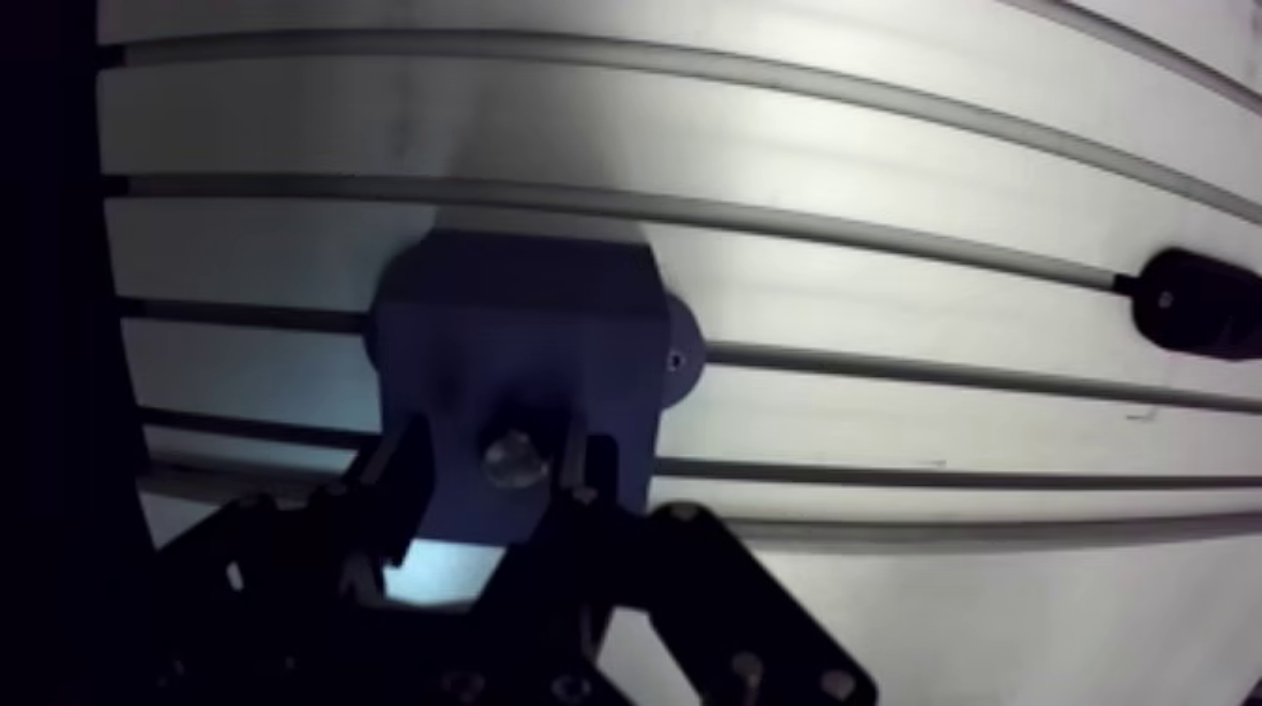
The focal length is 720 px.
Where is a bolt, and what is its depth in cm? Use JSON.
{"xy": [515, 464], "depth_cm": 18.0}
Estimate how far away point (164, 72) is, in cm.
20.0
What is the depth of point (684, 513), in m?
0.127
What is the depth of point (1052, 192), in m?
0.234
